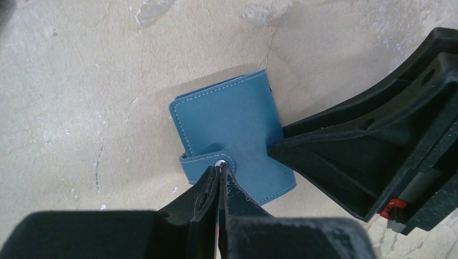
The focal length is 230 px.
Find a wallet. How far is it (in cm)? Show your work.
Position in the image: (224, 114)
Opposite edges: (180, 160), (282, 131)
Size in the image = √((282 - 180)² + (160 - 131)²) = 106 px
Physical size ≈ 8.3 cm
Distance from the camera = focal length × physical size / size in the image = 230 × 8.3 / 106 = 18.0 cm
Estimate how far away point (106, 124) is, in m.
0.166
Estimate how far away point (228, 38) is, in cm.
17.7
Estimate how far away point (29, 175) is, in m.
0.159
